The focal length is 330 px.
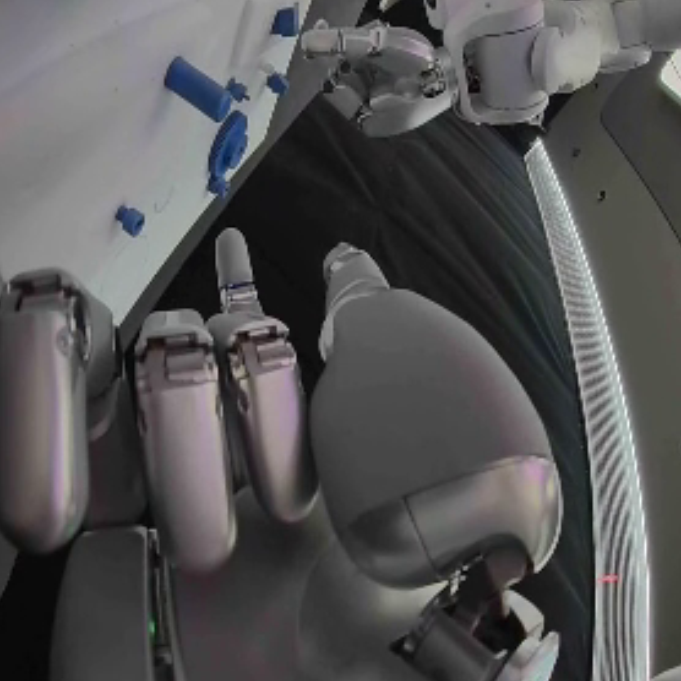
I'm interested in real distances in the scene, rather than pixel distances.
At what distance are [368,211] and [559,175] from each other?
198.7 cm

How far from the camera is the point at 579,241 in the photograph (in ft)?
5.49

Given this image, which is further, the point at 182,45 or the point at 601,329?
the point at 601,329

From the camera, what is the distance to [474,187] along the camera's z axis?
157.5 cm

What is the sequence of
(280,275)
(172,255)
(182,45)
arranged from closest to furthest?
1. (182,45)
2. (172,255)
3. (280,275)

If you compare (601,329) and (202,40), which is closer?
(202,40)

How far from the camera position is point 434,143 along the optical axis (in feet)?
5.16

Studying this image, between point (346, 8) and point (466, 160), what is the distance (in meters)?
1.48

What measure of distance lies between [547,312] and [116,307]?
165.2 cm

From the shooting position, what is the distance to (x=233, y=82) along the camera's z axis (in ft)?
0.78

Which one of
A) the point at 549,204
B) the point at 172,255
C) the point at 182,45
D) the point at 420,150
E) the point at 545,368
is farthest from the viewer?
the point at 549,204

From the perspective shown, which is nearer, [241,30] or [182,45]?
[182,45]

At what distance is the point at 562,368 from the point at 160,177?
153.4 cm

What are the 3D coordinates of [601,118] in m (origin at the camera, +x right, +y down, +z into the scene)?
(1.926, -1.203, 1.722)

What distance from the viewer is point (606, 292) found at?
1392mm

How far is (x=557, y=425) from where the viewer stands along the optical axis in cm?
108.1

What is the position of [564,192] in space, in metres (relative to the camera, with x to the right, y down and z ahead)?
(1.616, -0.790, 1.936)

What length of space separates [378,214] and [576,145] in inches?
80.63

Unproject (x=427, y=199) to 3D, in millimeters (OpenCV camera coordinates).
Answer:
(356, -448, 1250)

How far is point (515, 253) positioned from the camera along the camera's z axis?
148.3cm

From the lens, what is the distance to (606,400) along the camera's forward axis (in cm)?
117.1

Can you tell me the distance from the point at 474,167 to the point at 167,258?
1856mm

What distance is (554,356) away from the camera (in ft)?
4.15
